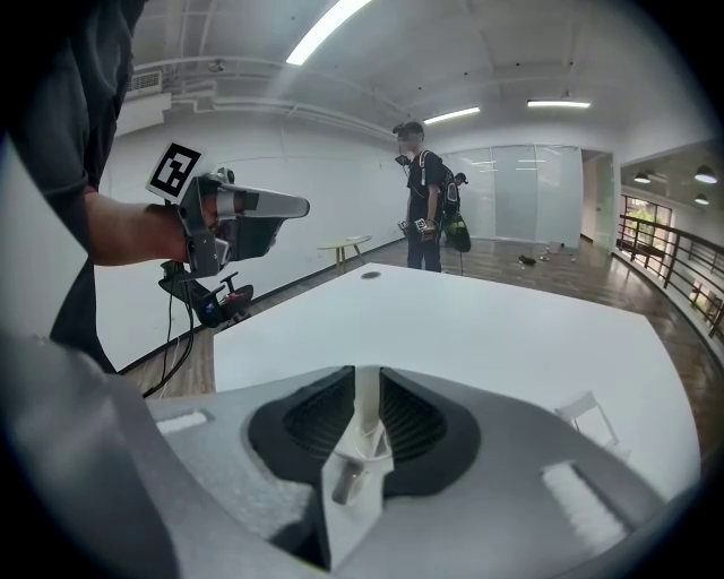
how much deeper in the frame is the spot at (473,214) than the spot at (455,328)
The depth gap between the spot at (455,328) and the farther spot at (473,214) is 133.4 in.
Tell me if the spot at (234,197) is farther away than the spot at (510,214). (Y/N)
N
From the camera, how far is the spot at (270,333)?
Seen from the camera, the spot at (270,333) lies at a depth of 12.9 in.
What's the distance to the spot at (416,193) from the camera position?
The camera depth at the spot at (416,193) is 49.4 in.
